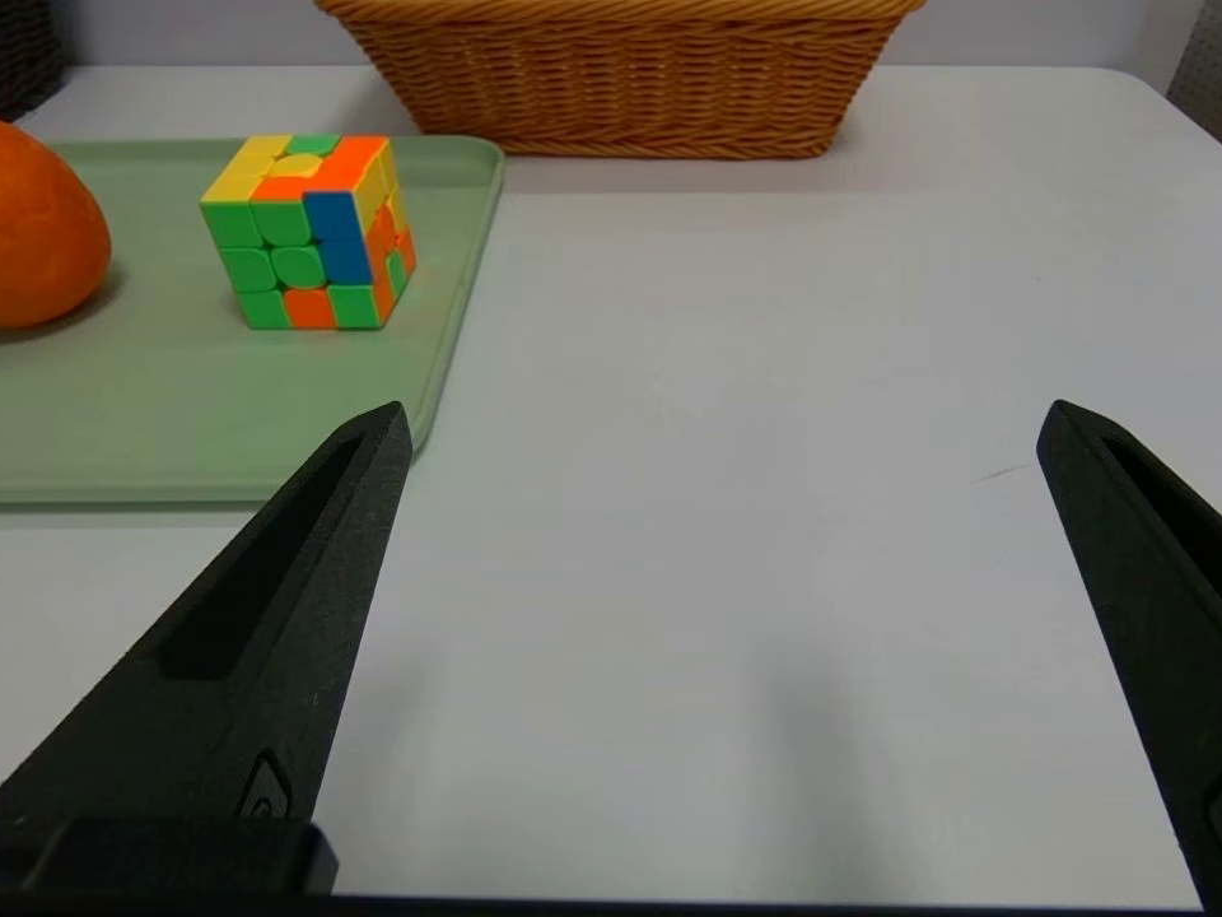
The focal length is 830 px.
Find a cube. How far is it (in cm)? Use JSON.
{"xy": [302, 205], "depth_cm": 28.8}
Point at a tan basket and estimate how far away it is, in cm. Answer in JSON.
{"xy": [568, 78], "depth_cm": 41.1}
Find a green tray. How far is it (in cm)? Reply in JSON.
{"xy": [143, 403], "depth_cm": 29.4}
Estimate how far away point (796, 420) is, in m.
0.289
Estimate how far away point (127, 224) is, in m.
0.394
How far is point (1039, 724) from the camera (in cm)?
20.4
